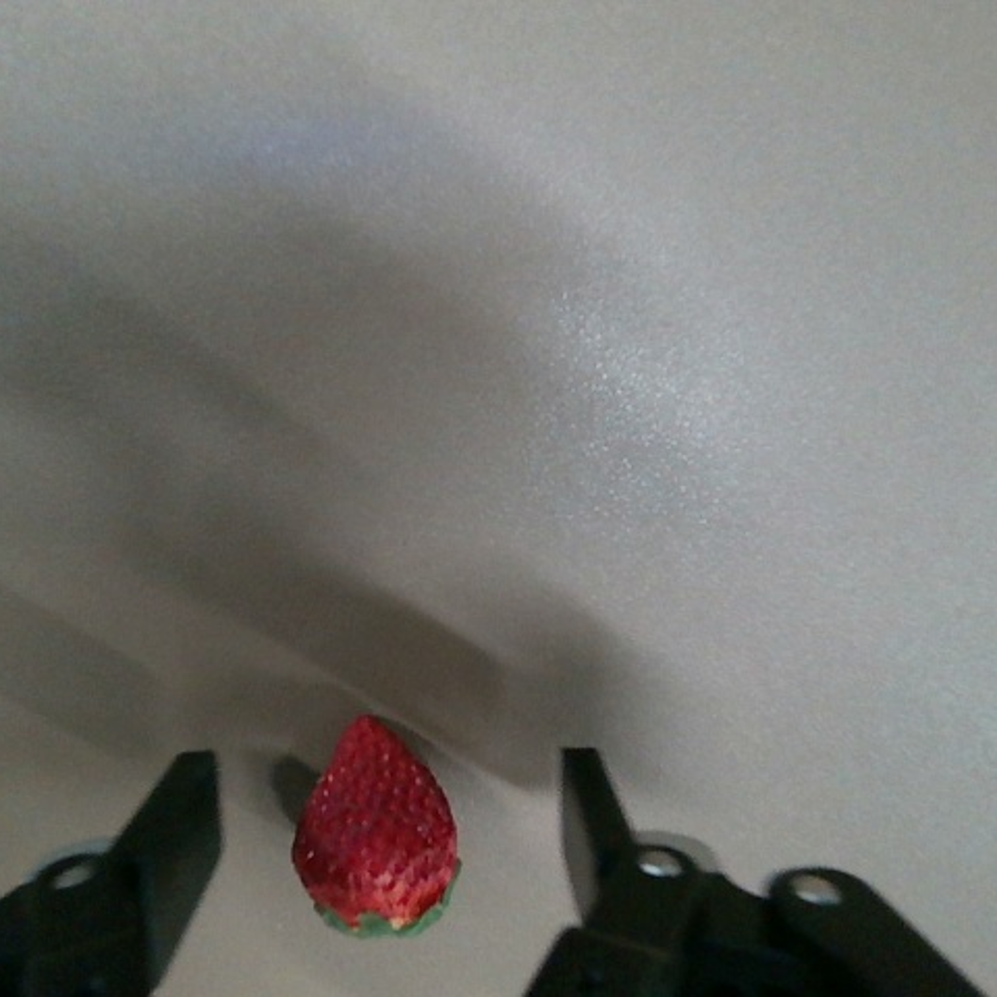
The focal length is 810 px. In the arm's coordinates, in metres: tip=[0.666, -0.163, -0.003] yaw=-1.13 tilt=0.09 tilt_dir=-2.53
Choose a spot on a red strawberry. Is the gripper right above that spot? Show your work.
Red strawberry: pixel (376, 836)
Where the gripper would land: (390, 794)
Error right in the image ~ -0.001 m
Error up in the image ~ 0.009 m (as if seen from straight overhead; perspective puts the point's pixel below the landing spot)
Image right, in the arm's axes = (cos(yaw), sin(yaw)) = (cos(-1.13), sin(-1.13)) = (0.427, -0.904)
Image up, in the arm's axes = (-sin(yaw), cos(yaw)) = (0.904, 0.427)
Move = error right * image right + error up * image up = -0.001 * (0.427, -0.904) + 0.009 * (0.904, 0.427) = (0.008, 0.005) m
New position = tip + move = (0.666, -0.163) + (0.008, 0.005) = (0.674, -0.158) m
Length of the move = sqrt(0.008**2 + 0.005**2) = 0.009 m
Lined up (within 0.02 m)? 0.009 < 0.02, so yes
